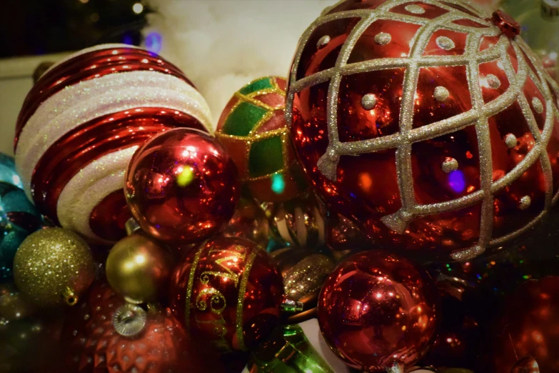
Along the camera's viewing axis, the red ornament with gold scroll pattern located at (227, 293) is 42.6 centimetres out.
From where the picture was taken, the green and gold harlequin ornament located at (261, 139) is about 48.5 centimetres away.
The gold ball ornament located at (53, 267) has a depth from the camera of 47.8 centimetres.
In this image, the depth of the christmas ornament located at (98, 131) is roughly 47.5 centimetres.
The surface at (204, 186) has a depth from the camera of 44.2 centimetres.
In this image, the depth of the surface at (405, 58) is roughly 38.5 centimetres.
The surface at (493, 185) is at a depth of 38.1 centimetres.
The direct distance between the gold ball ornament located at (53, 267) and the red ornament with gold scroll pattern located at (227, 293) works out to 14.4 centimetres.
